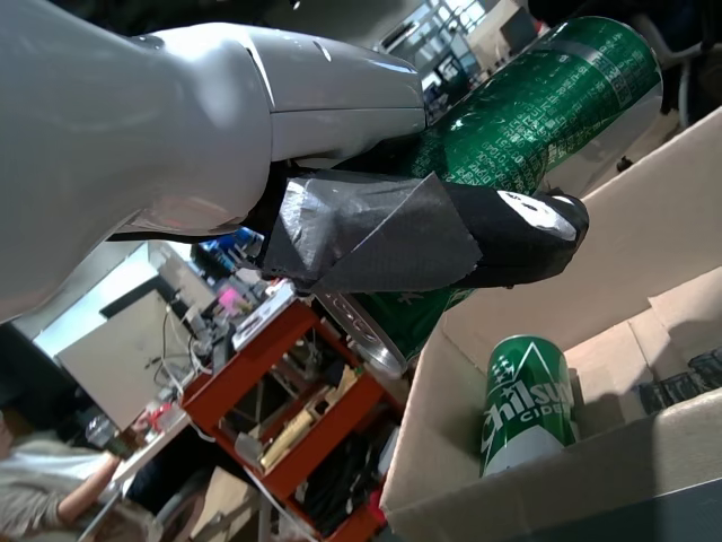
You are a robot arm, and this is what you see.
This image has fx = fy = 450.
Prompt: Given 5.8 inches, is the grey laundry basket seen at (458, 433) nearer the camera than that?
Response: I'd need a view that shows the grey laundry basket, and this one doesn't.

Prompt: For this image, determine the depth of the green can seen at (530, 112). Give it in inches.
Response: 5.0 inches or so.

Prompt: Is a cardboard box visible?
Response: yes

